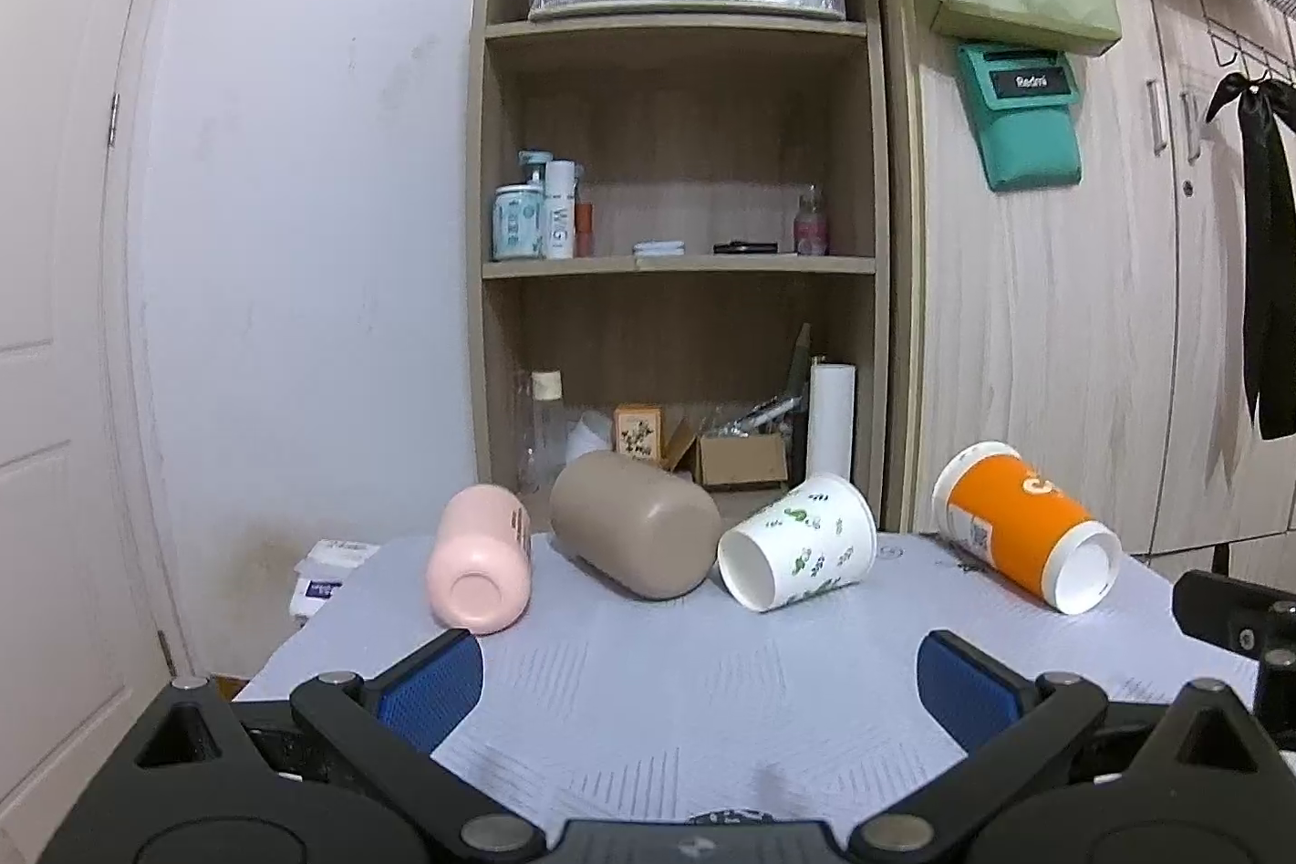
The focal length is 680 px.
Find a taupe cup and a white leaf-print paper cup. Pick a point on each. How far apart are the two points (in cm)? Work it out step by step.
Taupe cup: pixel (633, 523), depth ≈ 39.0 cm
White leaf-print paper cup: pixel (799, 543), depth ≈ 38.5 cm
Gap across the image ≈ 9.6 cm
Depth gap = 39.0 - 38.5 = 0.5 cm
Distance = sqrt(gap across the image^2 + depth gap^2) = sqrt(9.6^2 + 0.5^2) = 9.6 cm
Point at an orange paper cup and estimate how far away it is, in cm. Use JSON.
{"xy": [1026, 539], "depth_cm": 39.2}
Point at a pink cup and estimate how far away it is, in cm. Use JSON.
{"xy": [478, 572], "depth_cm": 34.5}
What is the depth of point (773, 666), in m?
0.337
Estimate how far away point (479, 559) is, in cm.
34.6
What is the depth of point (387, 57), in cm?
95.6
